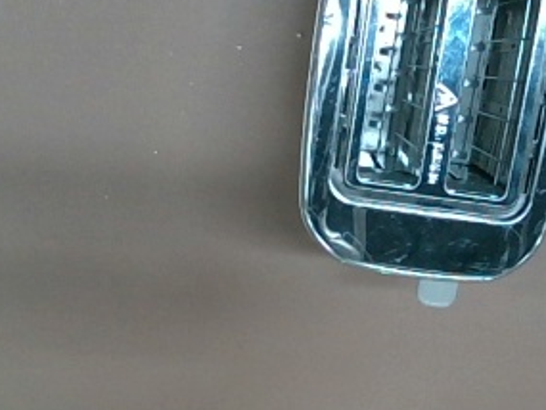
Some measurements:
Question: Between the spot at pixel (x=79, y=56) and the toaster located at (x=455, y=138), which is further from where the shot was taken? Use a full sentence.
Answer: Looking at the toaster located at (x=455, y=138) and the spot at pixel (x=79, y=56), the one further back is the spot at pixel (x=79, y=56).

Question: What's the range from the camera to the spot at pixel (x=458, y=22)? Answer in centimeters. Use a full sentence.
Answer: Along the camera's viewing axis, the spot at pixel (x=458, y=22) is 41.3 centimeters out.

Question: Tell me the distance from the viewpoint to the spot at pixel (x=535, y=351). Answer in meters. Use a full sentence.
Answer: From the lens, the spot at pixel (x=535, y=351) is about 0.631 meters away.

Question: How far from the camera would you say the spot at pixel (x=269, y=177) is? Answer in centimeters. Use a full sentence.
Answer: The z-distance from the camera to the spot at pixel (x=269, y=177) is 61.7 centimeters.

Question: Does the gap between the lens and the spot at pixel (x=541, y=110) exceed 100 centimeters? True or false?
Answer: False

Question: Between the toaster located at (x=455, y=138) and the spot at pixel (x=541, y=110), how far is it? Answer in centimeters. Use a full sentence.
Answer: The distance of the spot at pixel (x=541, y=110) from the toaster located at (x=455, y=138) is about 5.2 centimeters.

